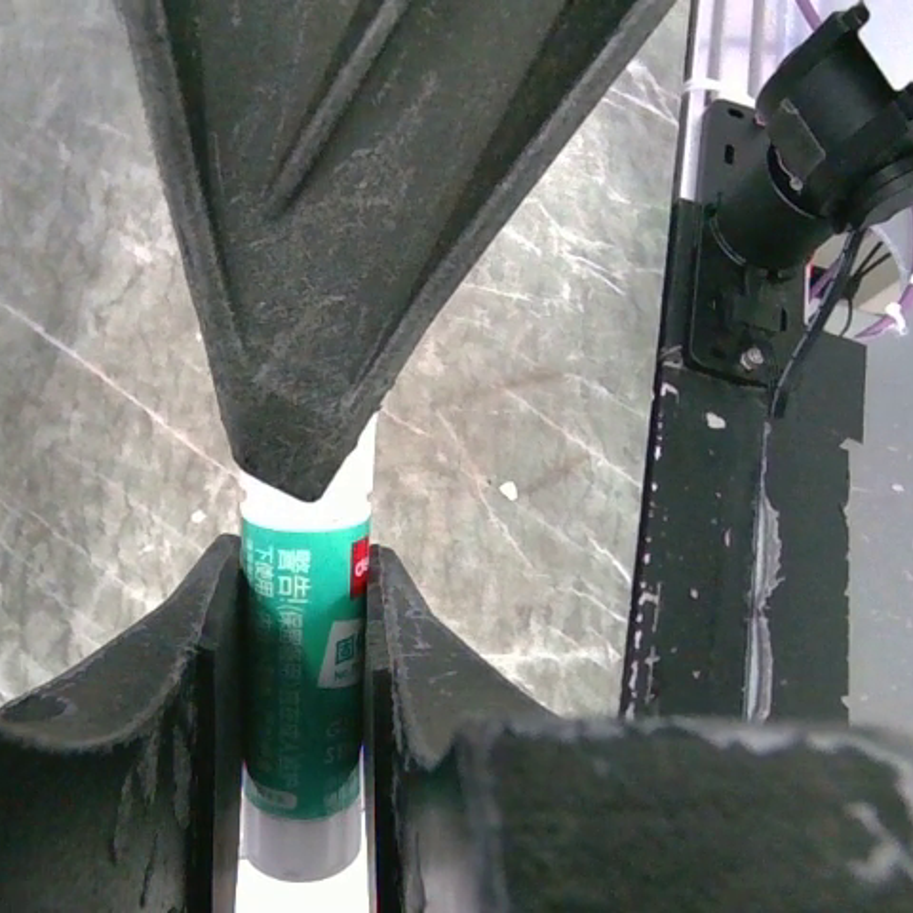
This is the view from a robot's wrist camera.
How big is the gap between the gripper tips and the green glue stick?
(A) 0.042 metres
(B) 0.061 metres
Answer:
(B) 0.061 metres
